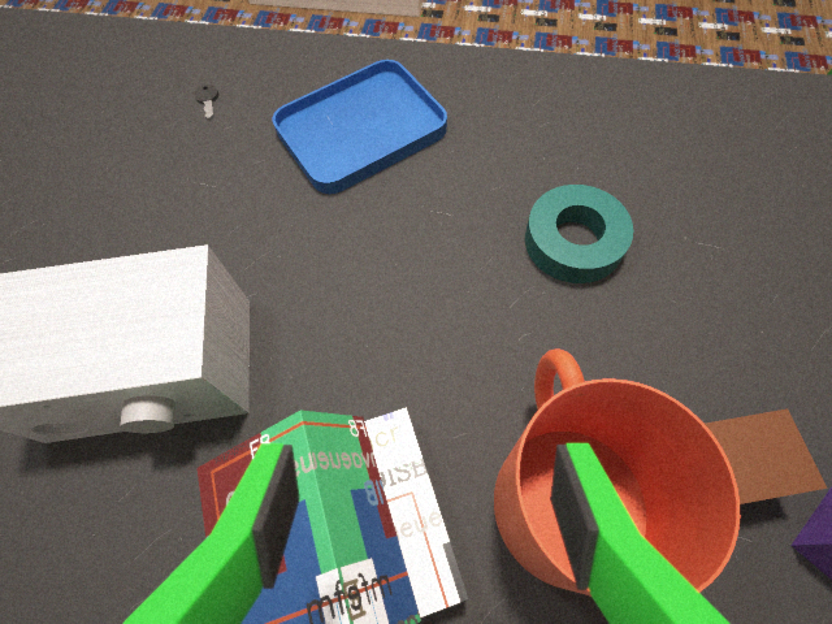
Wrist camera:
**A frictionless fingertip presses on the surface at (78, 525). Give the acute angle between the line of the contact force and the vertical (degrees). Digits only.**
0

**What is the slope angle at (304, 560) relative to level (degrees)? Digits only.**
29

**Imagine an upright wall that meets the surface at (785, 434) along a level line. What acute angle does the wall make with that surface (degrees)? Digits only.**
90

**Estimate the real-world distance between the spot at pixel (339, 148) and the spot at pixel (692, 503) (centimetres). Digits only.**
32.4

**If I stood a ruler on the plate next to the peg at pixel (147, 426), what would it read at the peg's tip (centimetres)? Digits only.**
1.3

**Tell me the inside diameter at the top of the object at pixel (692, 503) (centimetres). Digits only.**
7.9

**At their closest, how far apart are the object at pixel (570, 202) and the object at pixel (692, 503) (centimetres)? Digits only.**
8.1

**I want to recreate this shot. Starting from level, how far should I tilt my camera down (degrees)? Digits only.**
64

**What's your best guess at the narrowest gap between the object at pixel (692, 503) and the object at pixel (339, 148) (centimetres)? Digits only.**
19.8

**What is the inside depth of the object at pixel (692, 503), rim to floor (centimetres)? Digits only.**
8.9

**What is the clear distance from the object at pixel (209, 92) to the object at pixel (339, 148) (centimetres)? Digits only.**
5.6

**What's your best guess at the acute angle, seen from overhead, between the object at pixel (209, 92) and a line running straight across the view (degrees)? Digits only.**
66

